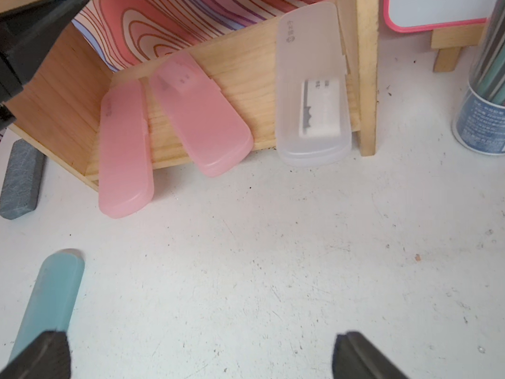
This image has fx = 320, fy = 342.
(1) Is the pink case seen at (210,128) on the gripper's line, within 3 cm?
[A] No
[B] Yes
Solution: A
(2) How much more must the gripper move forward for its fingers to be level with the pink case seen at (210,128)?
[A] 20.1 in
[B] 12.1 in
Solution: B
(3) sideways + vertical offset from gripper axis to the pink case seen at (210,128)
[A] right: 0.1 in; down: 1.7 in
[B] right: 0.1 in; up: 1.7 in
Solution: A
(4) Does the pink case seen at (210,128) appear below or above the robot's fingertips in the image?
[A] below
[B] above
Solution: B
